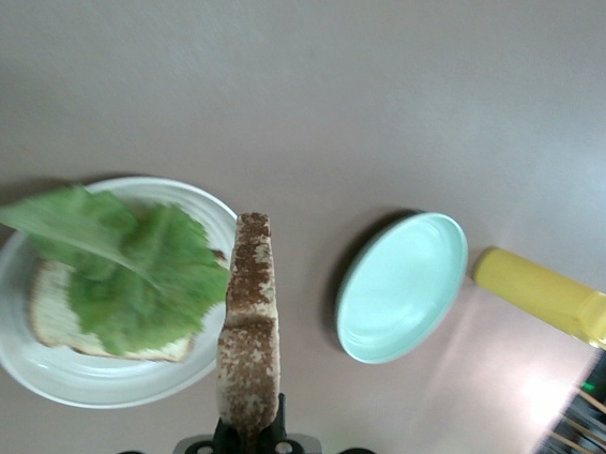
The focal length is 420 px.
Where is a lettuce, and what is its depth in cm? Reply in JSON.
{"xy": [148, 277], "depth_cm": 30.8}
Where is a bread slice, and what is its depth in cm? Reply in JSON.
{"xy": [54, 321], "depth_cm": 29.7}
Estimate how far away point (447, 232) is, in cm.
49.4
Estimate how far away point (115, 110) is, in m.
0.27
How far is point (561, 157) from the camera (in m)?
0.59
